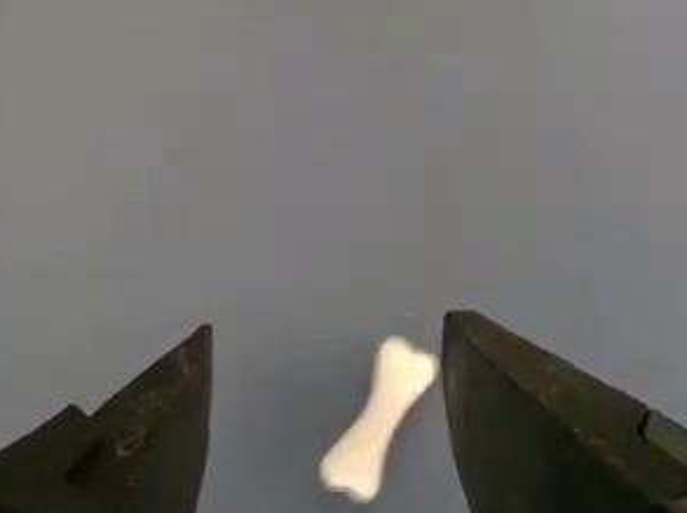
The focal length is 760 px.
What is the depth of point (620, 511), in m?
0.064
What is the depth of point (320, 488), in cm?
12.0
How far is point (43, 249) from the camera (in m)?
0.131
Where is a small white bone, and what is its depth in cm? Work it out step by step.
Pixel: (406, 368)
Edges: (343, 490), (414, 347)
Apparent size = sqrt((414 - 343)^2 + (490 - 347)^2) = 160 px
True size ≈ 2.5 cm
Depth = focal length * true size / apparent size = 760 * 2.5 / 160 = 11.9 cm
